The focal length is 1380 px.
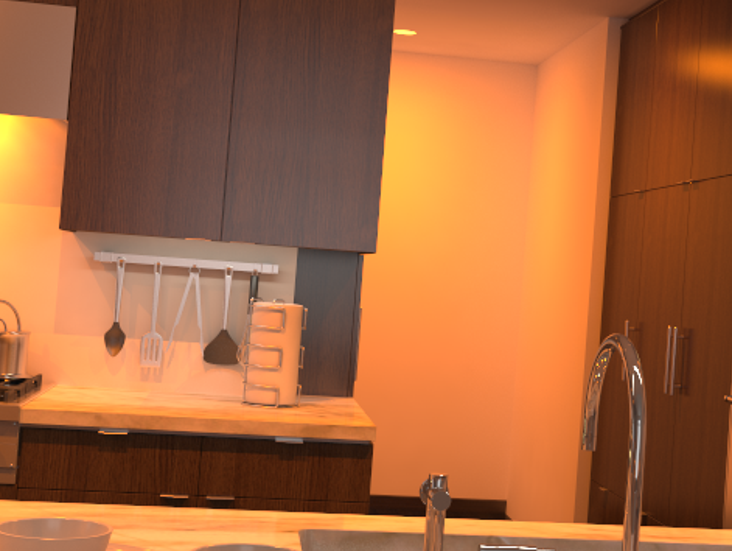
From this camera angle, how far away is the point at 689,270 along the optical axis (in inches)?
200

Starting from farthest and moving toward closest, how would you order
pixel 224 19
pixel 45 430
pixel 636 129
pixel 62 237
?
pixel 636 129 → pixel 62 237 → pixel 224 19 → pixel 45 430

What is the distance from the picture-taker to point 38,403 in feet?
12.1

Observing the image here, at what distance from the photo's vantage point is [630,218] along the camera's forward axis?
5.95 m

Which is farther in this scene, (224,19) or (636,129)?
(636,129)

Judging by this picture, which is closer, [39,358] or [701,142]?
[39,358]

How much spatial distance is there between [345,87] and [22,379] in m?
1.23

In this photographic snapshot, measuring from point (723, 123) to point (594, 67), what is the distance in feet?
5.92

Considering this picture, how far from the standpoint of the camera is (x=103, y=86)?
3.94m

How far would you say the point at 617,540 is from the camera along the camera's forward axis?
2.20 metres

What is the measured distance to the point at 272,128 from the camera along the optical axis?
3.98m

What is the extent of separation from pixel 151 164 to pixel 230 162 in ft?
0.72

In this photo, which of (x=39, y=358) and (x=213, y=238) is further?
(x=39, y=358)

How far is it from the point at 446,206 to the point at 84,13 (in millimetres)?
4162

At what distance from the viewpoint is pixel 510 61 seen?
786 cm

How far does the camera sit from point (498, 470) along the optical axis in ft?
26.0

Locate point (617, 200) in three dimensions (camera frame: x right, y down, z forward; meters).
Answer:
(1.14, -0.34, 6.18)

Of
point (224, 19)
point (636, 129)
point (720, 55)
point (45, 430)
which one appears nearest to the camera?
point (45, 430)

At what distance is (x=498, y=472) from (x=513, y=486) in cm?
20

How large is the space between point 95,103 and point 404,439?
14.1 ft

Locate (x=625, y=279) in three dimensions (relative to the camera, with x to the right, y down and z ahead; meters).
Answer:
(1.13, 0.02, 5.96)

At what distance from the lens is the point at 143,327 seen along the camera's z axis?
4.25 meters

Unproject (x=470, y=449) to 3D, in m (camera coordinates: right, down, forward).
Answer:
(0.60, 0.99, 7.91)
